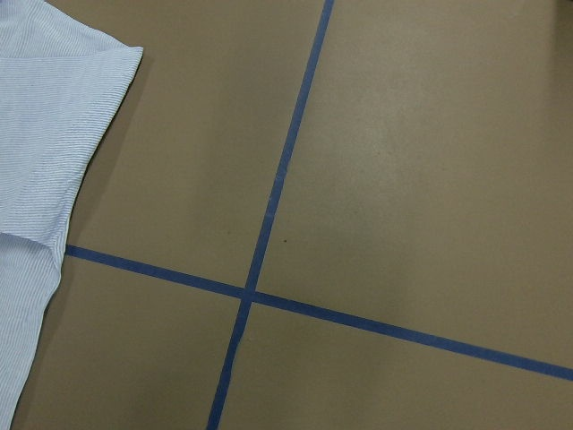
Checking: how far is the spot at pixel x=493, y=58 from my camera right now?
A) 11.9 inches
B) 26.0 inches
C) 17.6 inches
C)
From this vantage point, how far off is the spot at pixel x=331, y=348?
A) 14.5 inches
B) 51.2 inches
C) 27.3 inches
A)
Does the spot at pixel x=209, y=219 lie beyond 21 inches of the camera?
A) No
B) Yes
A)
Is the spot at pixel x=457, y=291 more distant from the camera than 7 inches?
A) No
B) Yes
B)
